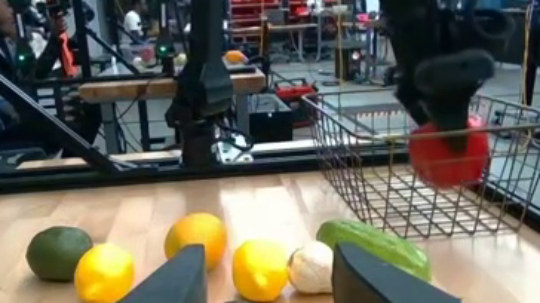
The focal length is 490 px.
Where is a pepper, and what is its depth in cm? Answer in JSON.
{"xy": [448, 153], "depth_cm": 50.0}
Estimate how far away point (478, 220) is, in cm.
55.2
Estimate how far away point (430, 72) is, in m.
0.448
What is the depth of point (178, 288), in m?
0.082
